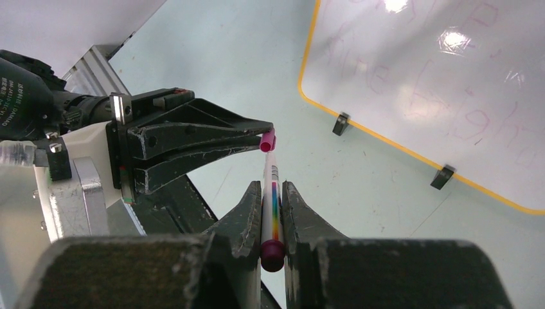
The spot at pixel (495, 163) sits 0.317 m from the camera.
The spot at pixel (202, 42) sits 0.563 m from the camera.
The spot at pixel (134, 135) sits 0.184 m from the camera.
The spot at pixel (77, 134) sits 0.171 m from the camera.
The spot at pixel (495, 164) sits 0.317 m from the camera.
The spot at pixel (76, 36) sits 0.622 m from the camera.
